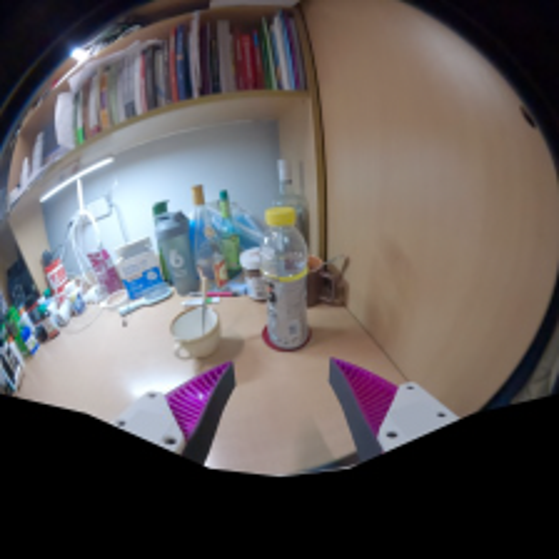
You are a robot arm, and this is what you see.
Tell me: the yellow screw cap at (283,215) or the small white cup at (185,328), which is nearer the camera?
The yellow screw cap
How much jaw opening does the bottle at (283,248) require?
6 cm
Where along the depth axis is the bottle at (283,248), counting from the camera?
30 cm
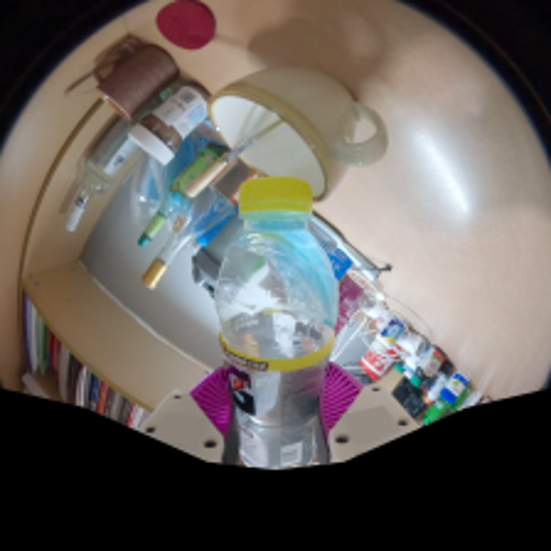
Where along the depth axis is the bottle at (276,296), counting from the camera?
9 cm
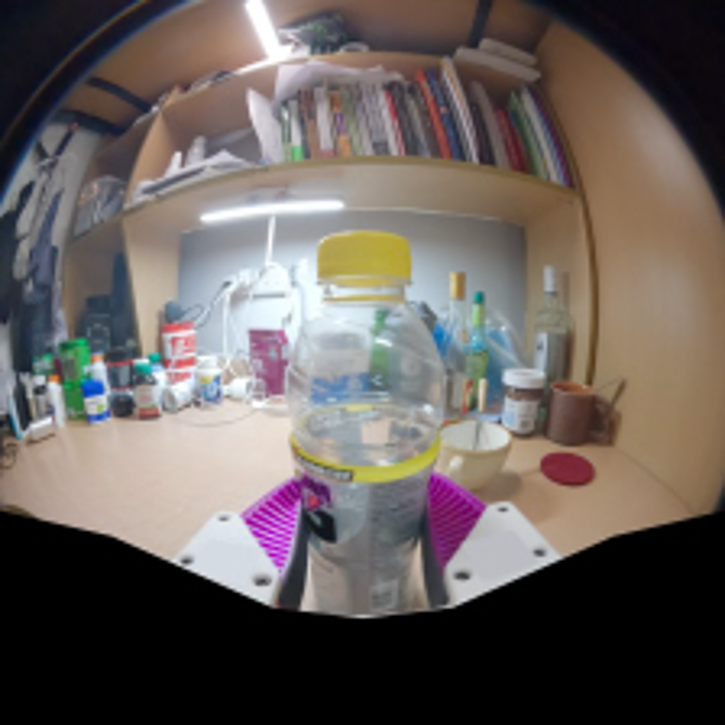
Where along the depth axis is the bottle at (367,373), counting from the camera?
9 cm
